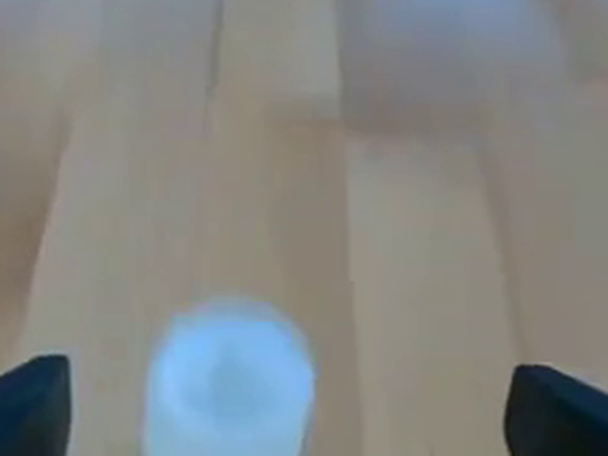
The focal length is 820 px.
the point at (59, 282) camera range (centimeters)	23.1
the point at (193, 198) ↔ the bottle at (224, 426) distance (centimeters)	11.9
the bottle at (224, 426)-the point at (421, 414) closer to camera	bottle at (224, 426)
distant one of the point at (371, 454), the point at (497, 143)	point at (497, 143)
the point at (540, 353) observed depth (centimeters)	24.2
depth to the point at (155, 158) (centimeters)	27.0
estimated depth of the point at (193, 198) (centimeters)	26.0
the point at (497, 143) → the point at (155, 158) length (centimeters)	12.1
